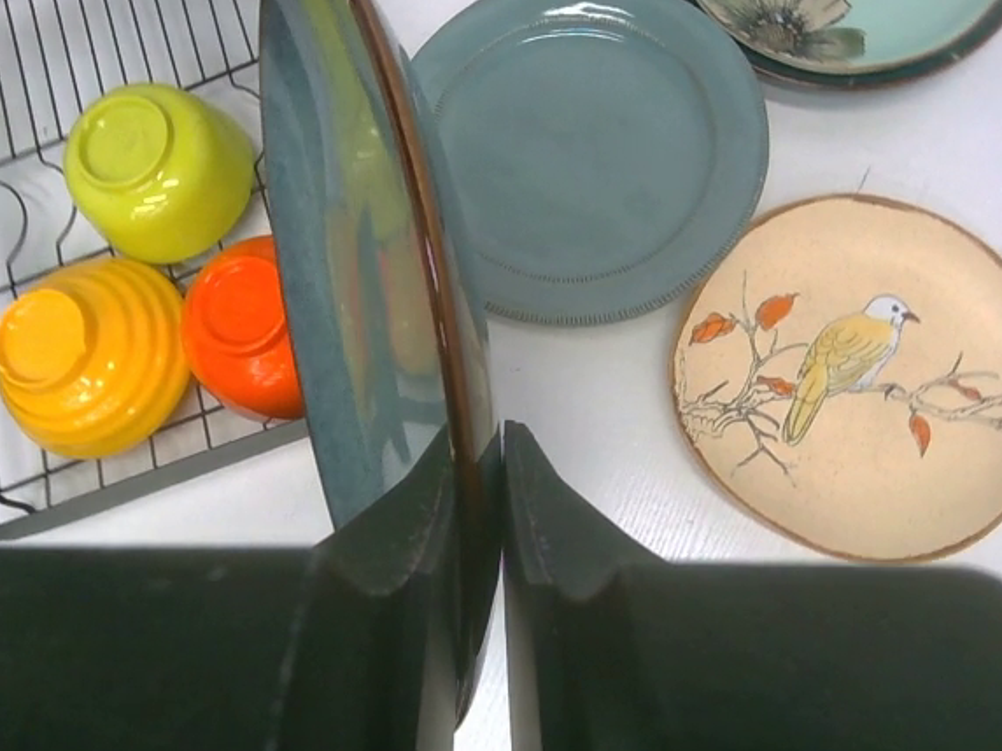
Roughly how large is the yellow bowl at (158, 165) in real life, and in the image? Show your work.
True size ≈ 9.9 cm
Opposite edges: (98, 229), (217, 110)
Size in pixels = √((217 - 98)² + (229 - 110)²) = 168 px
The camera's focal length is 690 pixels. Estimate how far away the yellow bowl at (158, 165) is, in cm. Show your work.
Distance = focal length × true size / size in pixels = 690 × 9.9 / 168 = 40.7 cm
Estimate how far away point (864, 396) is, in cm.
37.6
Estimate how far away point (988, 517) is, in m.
0.346
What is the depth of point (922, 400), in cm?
37.3
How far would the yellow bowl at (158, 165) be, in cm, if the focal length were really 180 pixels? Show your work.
Distance = focal length × true size / size in pixels = 180 × 9.9 / 168 = 10.6 cm
